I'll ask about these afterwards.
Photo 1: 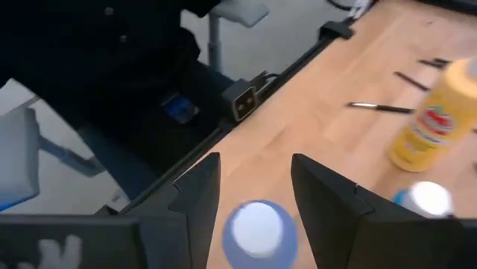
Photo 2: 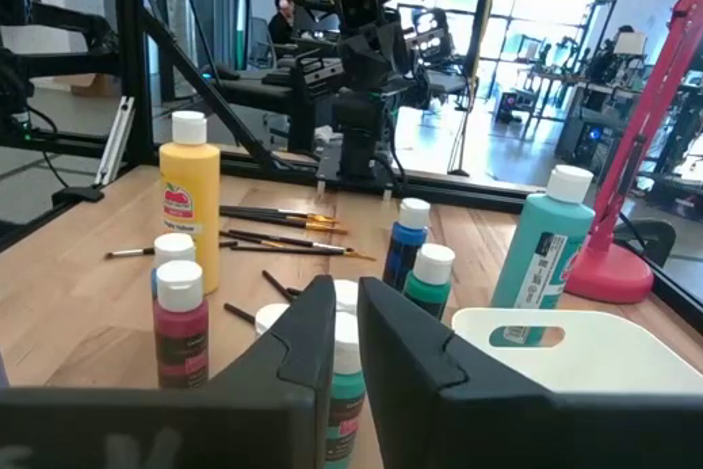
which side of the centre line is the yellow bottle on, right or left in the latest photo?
Left
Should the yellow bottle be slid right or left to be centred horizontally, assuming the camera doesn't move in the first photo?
Left
